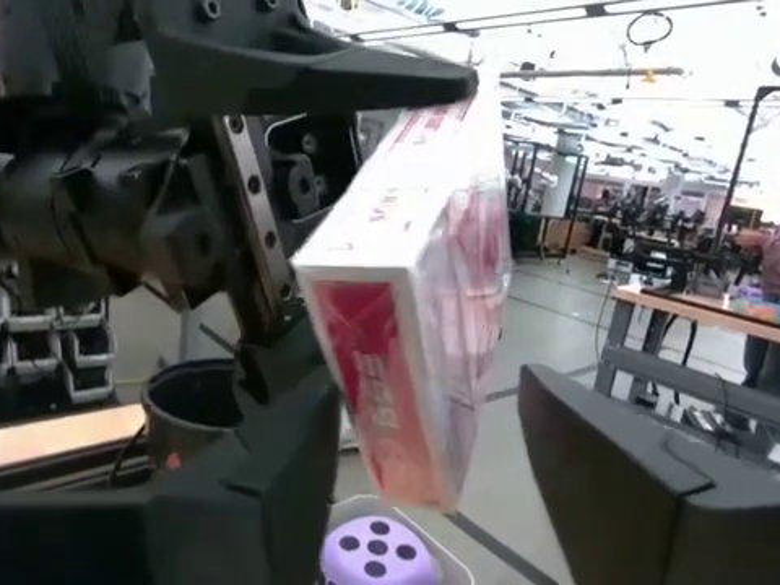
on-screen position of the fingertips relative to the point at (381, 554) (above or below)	above
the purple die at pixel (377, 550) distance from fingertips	36.0 cm
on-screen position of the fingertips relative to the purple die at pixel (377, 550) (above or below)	above
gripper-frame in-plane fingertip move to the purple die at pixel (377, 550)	left 1.2 cm; down 28.2 cm
